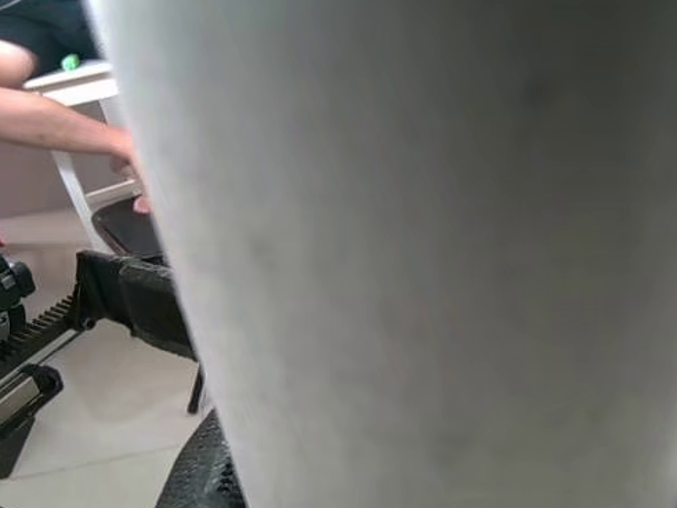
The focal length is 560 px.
the point at (163, 46) range from camera (centimeters) = 5
lens-to-point at (669, 177) distance (centimeters) = 4
depth to the point at (442, 435) (centimeters) = 5
range to the point at (362, 439) (centimeters) = 5
the point at (277, 316) camera depth (centimeters) = 5
the point at (659, 94) distance to camera (centimeters) = 4
the point at (415, 388) distance from lens (centimeters) = 5
